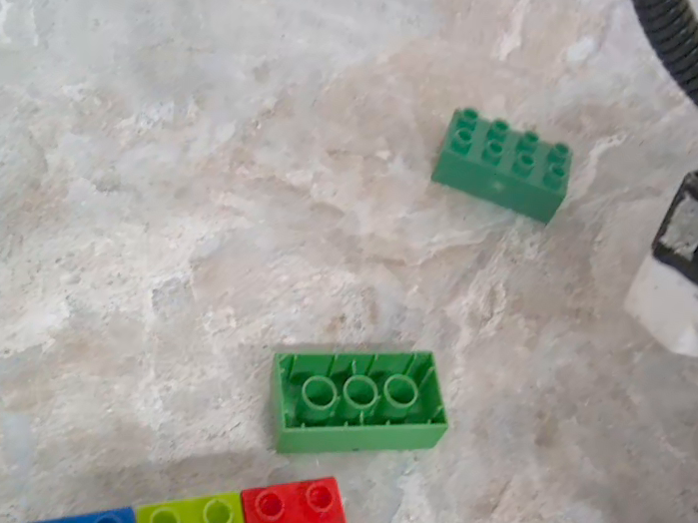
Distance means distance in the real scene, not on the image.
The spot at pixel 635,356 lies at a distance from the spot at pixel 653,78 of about 200 mm.
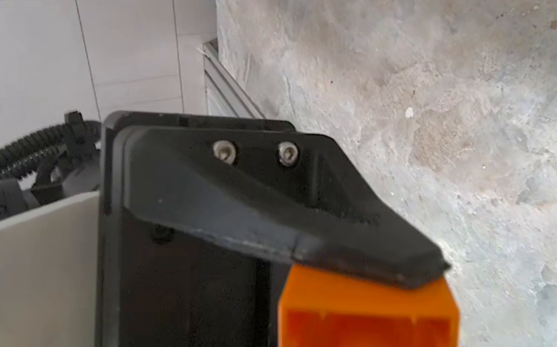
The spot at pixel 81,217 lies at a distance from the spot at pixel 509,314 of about 228 mm.
